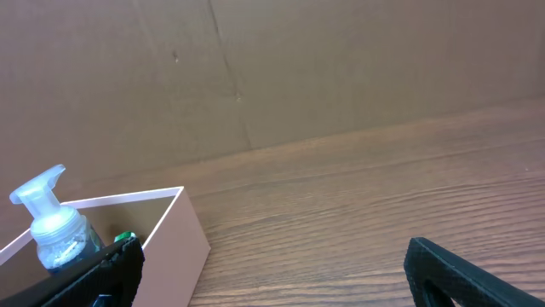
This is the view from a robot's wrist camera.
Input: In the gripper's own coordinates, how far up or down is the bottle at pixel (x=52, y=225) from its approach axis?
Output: Down: 112 mm.
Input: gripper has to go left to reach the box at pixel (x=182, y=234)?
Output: Yes.
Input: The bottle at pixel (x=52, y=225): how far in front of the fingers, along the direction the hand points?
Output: 149 mm.
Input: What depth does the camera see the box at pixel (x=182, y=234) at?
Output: 315 mm.
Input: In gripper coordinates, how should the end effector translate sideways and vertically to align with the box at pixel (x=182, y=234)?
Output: Left: 101 mm, down: 145 mm.
